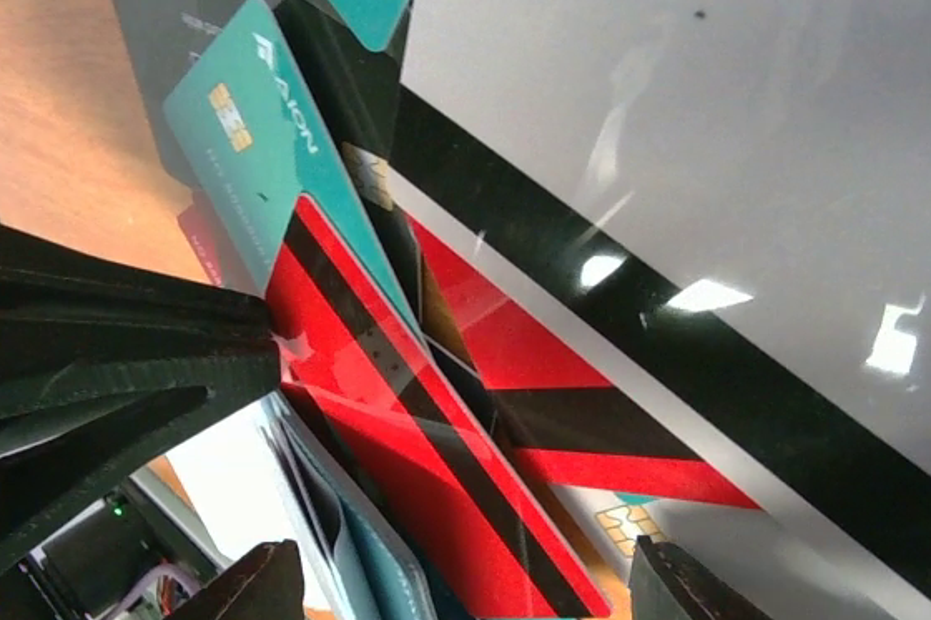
<question>If the thin credit card located at <451, 486> and the teal card located at <243, 115> were accidentally swapped, on which side of the teal card located at <243, 115> would the thin credit card located at <451, 486> then be, right or left?</question>
<answer>left</answer>
<question>To move the thin credit card located at <451, 486> onto the spot of the teal card located at <243, 115> by the shortest path, which way does it go in the image, left or right?</question>
<answer>left</answer>
